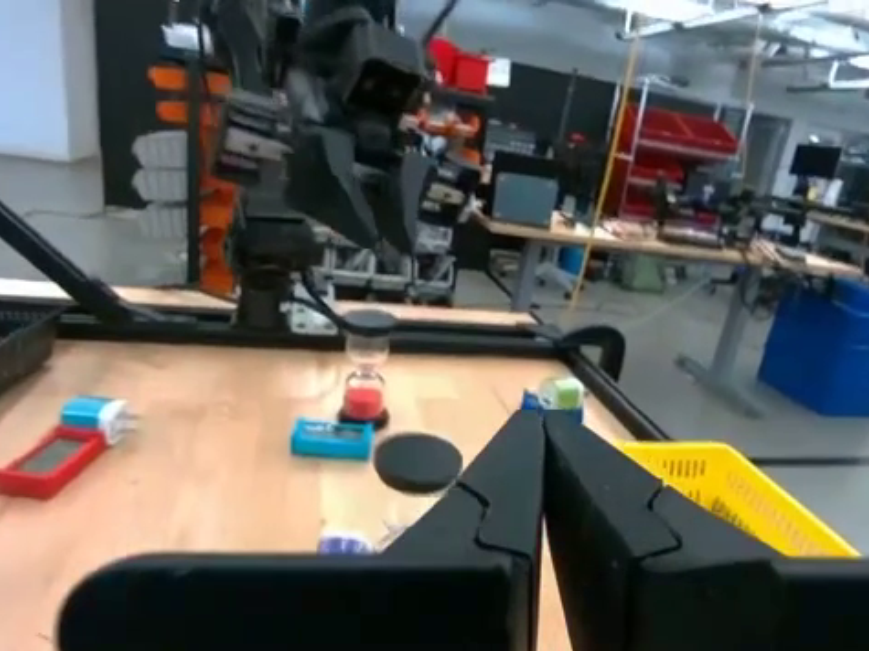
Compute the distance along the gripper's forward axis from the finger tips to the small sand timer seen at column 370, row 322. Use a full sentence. The fingertips would draw level with the small sand timer seen at column 370, row 322 after a forward move of 38.6 centimetres.
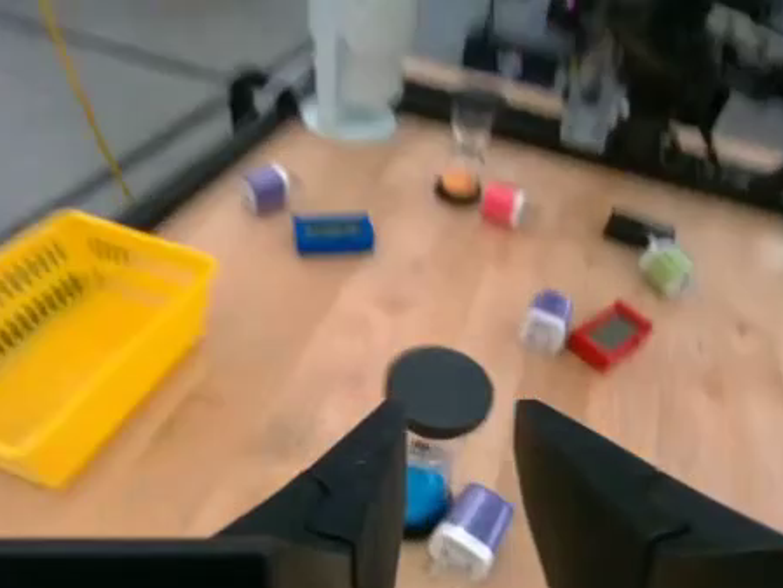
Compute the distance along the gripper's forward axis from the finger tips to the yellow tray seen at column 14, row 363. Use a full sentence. The fingertips would draw level with the yellow tray seen at column 14, row 363 after a forward move of 20.2 centimetres.
